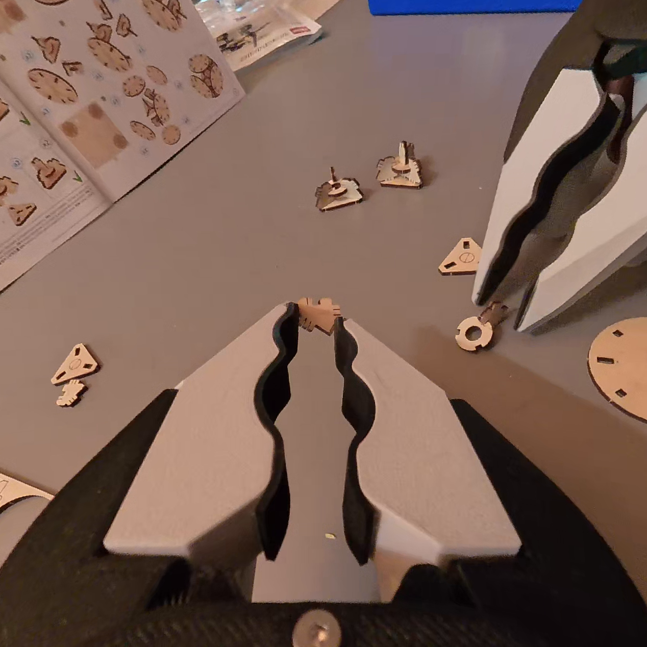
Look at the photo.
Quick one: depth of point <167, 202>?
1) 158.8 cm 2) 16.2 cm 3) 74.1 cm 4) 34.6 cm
4)
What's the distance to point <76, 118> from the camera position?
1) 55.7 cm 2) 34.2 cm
2)
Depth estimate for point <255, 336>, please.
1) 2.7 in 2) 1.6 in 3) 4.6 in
3)
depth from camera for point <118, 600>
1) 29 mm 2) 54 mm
2)
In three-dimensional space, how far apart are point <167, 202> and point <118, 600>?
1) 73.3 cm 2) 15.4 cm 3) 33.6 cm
3)
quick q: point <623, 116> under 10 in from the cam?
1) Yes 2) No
1)
